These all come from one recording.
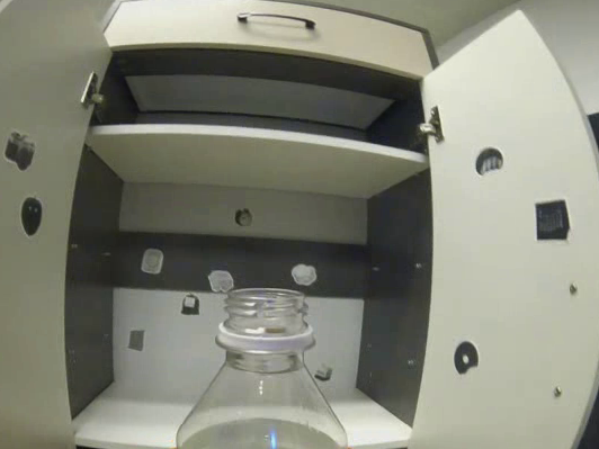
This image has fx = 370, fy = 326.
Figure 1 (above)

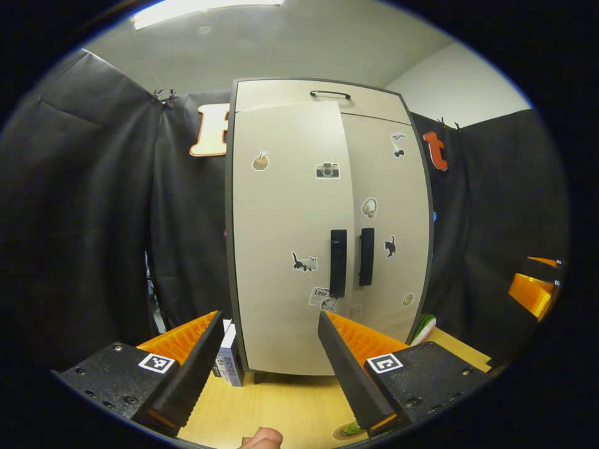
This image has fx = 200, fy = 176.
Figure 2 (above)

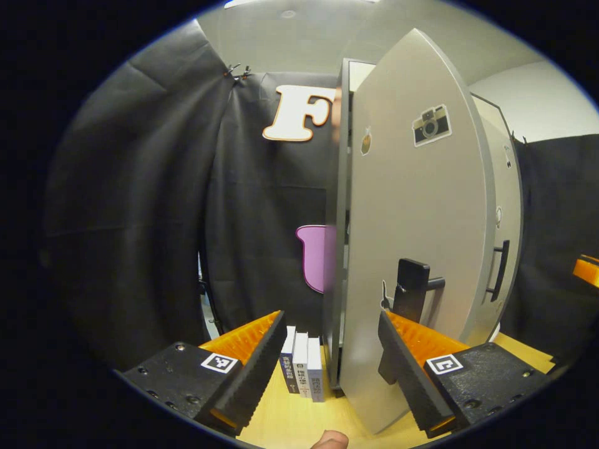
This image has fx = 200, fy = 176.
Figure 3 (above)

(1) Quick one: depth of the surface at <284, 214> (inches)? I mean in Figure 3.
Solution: 26.8 inches.
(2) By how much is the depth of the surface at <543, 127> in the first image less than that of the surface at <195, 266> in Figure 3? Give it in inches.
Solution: 11.5 inches.
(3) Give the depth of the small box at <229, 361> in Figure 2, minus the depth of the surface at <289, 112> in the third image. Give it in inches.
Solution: -8.4 inches.
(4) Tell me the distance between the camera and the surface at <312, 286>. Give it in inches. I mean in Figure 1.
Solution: 26.5 inches.
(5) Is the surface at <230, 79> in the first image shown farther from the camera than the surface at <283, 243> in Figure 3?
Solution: No.
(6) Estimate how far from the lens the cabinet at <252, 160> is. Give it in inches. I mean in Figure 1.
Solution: 21.1 inches.
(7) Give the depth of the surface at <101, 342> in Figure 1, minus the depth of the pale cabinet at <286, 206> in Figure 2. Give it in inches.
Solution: 4.1 inches.
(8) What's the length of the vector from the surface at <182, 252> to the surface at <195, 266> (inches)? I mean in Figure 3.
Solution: 3.5 inches.
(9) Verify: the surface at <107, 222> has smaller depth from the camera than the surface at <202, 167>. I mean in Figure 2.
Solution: Yes.
